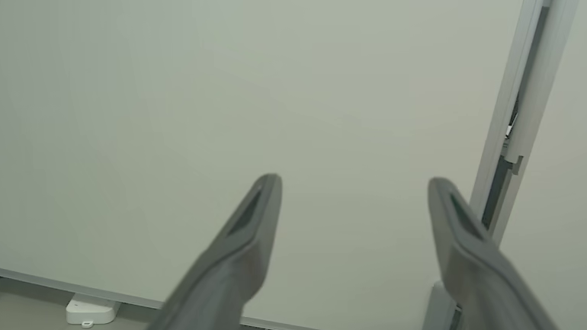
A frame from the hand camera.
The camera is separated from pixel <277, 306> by 76.1 centimetres.
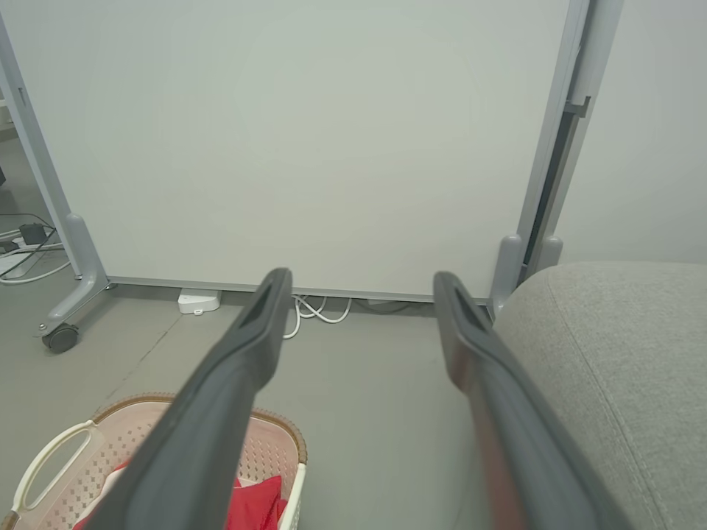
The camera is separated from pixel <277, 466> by 49.9 centimetres.
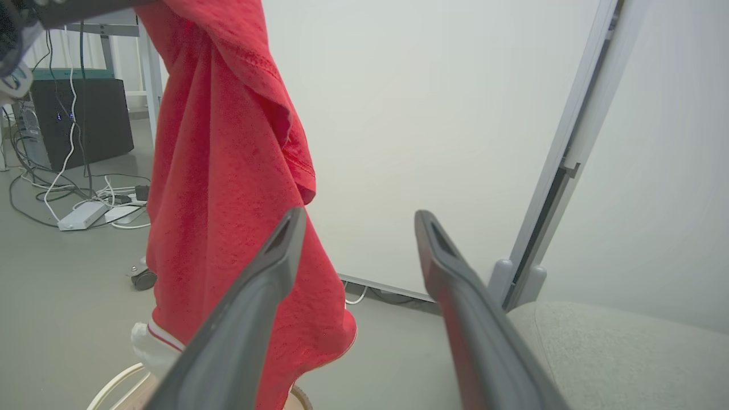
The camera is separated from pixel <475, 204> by 65.4 centimetres.
